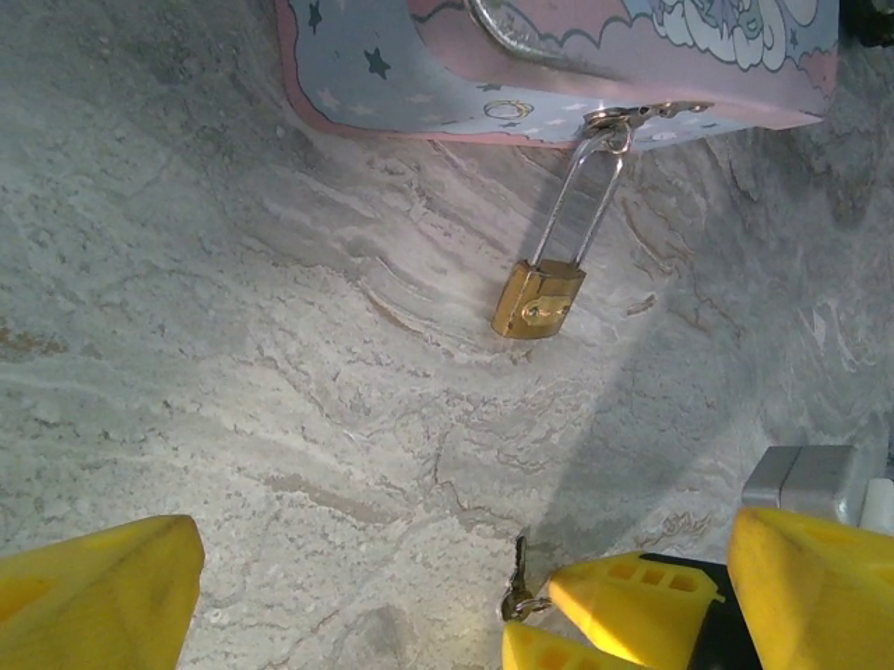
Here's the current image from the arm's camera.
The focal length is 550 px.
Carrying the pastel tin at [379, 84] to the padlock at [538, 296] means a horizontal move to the right in the frame.
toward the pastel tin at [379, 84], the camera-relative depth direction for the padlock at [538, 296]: closer
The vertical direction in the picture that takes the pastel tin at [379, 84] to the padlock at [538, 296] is down.
